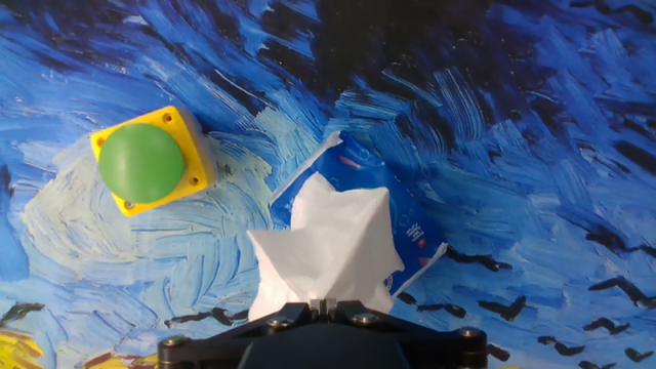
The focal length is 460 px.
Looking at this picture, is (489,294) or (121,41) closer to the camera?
(121,41)

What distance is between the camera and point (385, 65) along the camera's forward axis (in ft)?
1.409

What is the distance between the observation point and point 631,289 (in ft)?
1.512

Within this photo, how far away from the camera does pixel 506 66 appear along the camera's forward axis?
0.436m

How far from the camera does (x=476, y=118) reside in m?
0.438

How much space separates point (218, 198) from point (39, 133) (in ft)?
0.549

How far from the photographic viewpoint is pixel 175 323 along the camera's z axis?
435mm

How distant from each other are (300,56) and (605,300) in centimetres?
38.0

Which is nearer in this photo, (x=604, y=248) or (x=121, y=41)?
(x=121, y=41)

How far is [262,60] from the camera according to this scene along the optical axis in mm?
423

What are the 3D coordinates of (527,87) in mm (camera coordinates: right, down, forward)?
(185, -88, 439)

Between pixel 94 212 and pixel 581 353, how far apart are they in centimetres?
48.7

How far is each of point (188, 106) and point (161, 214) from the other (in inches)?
4.04

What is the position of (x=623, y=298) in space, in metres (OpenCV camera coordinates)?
(0.290, 0.117, 0.461)

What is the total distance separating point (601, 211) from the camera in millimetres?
453

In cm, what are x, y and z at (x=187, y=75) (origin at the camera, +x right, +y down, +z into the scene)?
(-13.0, -9.5, 41.9)

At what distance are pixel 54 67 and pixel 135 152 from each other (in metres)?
0.153

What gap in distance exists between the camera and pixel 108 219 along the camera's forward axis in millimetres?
425

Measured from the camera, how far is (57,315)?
428 millimetres

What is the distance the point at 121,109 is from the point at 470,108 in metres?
0.321

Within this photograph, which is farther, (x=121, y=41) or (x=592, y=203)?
(x=592, y=203)
